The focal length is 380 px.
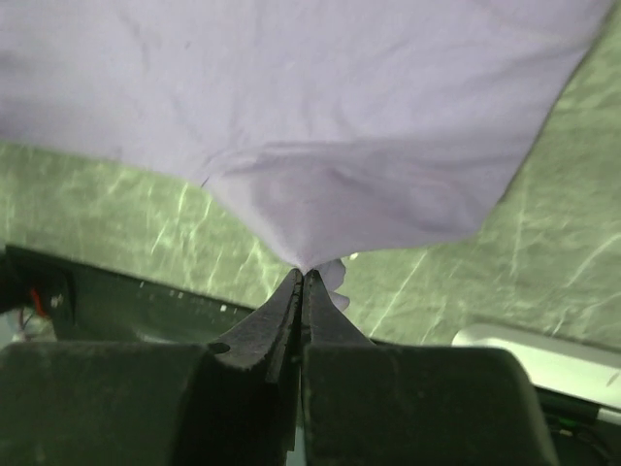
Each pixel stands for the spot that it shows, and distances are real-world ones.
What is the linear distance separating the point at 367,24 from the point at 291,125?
8.7cm

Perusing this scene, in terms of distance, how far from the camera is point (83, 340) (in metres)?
0.474

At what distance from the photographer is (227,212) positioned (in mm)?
338

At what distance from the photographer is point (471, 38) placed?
23.1cm

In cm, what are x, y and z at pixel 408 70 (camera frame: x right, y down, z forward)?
(6.0, -10.5, 24.9)

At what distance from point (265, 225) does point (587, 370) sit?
0.252 metres

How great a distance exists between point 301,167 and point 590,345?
0.793ft

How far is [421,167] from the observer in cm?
26.5

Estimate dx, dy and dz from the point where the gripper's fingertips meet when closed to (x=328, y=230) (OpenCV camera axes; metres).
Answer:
(0.013, -0.019, 0.149)

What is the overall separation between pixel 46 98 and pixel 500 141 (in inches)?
16.47

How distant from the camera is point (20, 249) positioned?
476 mm

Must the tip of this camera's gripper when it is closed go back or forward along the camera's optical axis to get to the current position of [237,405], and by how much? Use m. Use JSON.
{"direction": "back", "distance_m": 0.101}

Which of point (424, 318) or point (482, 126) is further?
point (424, 318)

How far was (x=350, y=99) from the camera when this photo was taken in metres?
0.268

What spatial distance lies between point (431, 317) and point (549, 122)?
0.522 feet

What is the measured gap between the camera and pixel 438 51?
0.239 m

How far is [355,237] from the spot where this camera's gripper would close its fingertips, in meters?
0.149

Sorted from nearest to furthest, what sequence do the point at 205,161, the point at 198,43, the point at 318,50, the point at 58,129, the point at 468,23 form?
the point at 468,23, the point at 318,50, the point at 198,43, the point at 205,161, the point at 58,129

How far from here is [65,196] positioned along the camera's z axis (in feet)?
1.357

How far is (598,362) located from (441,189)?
15.1 centimetres

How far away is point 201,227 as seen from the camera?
1.165 ft

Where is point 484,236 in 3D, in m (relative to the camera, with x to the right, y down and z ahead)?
(0.116, 0.004, 0.264)

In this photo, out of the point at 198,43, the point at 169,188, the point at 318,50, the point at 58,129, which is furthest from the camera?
the point at 58,129

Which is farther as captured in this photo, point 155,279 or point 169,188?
point 155,279

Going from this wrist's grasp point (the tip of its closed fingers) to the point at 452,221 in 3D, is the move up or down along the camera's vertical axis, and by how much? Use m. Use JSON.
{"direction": "up", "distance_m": 0.025}

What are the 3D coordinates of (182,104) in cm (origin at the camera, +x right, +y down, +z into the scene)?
(-11.4, -10.6, 31.9)

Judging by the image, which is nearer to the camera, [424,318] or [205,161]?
[424,318]
